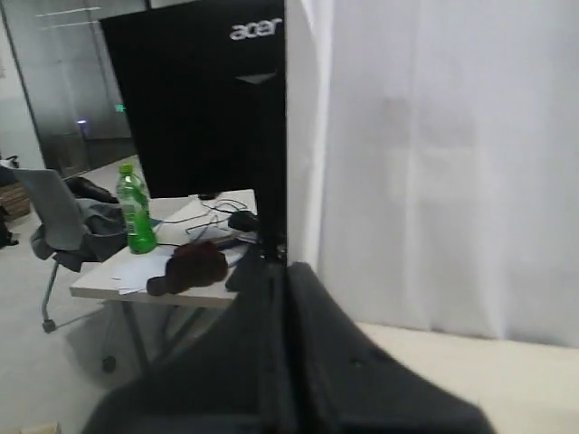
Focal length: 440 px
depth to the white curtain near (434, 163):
59.8cm
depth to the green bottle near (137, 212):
111.2cm
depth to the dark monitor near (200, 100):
90.3cm
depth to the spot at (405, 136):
59.6cm
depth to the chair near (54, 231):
196.0cm
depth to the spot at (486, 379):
58.1cm
